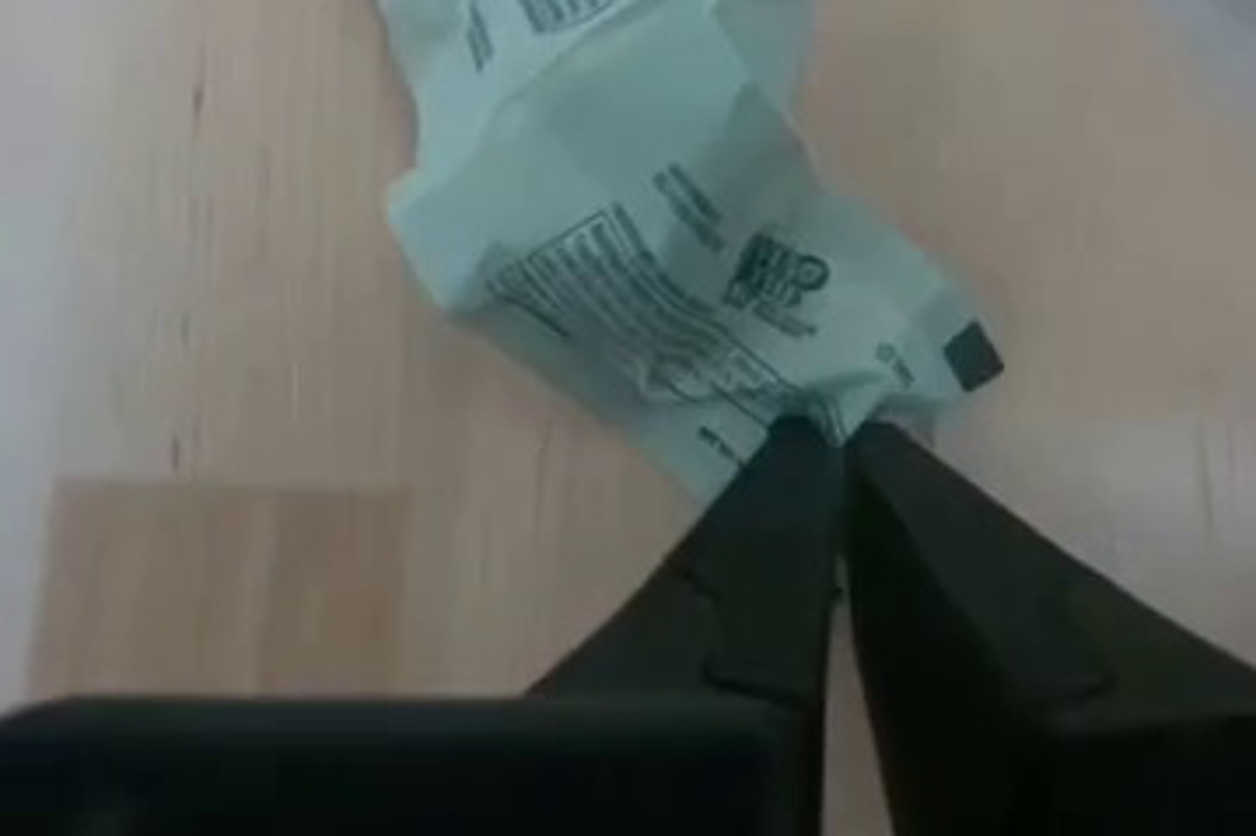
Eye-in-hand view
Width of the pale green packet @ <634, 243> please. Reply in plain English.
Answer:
For the pale green packet @ <634, 243>, the width is 3.7 cm.
